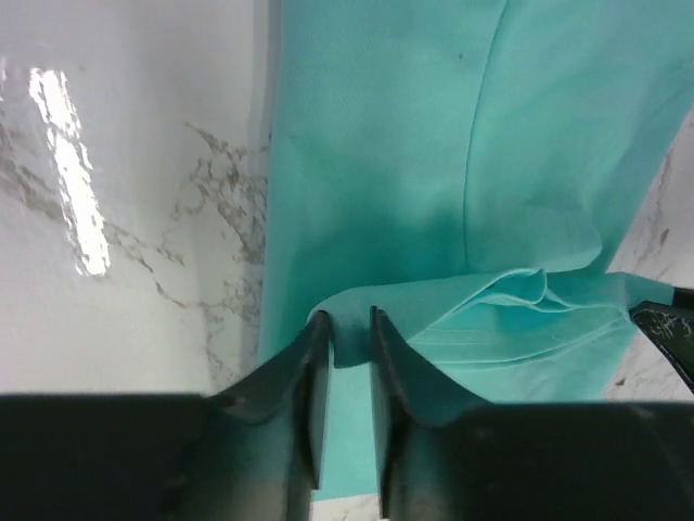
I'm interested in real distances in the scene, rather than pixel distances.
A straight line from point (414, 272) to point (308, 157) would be 77 millimetres long.
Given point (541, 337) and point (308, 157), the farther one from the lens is point (541, 337).
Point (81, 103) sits 131 millimetres from the camera.
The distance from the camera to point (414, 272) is 204 millimetres.
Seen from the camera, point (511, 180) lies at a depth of 204 millimetres.
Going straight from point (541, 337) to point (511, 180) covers 87 millimetres.
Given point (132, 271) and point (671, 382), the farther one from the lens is point (671, 382).
